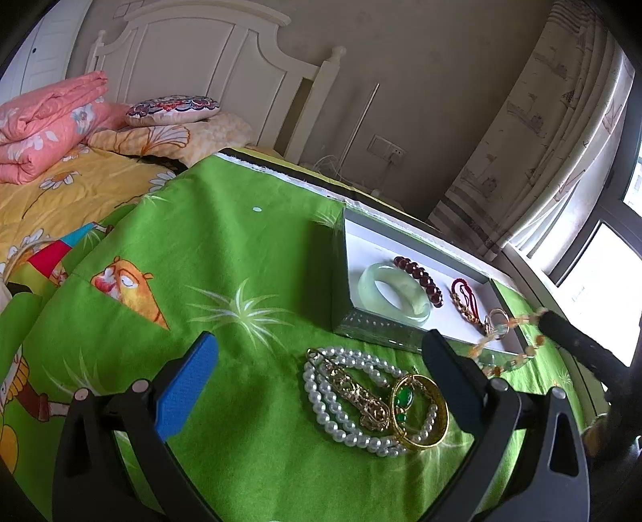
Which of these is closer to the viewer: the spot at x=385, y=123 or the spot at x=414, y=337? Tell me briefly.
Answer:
The spot at x=414, y=337, it seems.
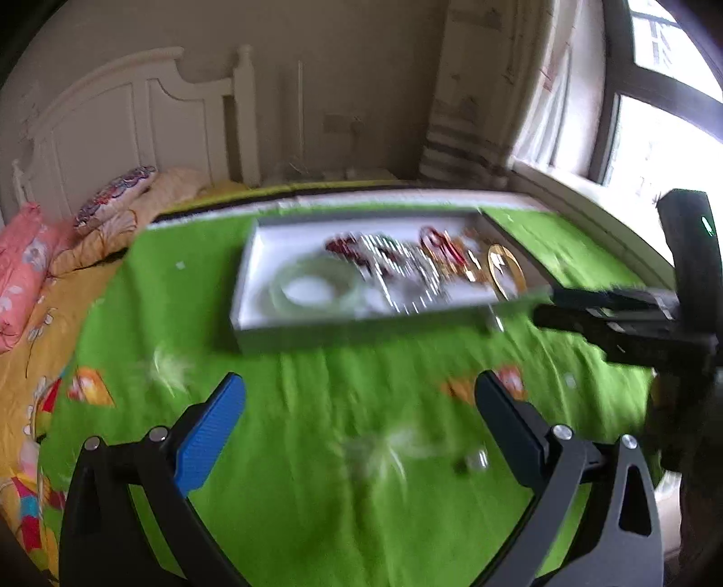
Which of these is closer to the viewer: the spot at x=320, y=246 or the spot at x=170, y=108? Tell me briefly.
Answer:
The spot at x=320, y=246, it seems.
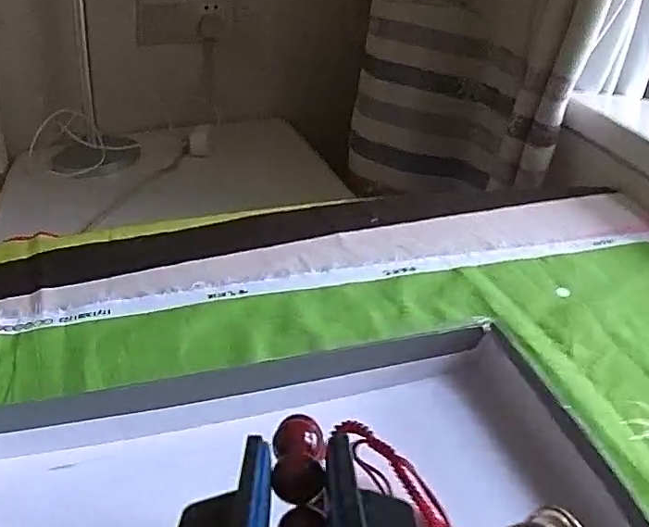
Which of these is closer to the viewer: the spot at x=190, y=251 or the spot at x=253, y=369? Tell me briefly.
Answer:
The spot at x=253, y=369, it seems.
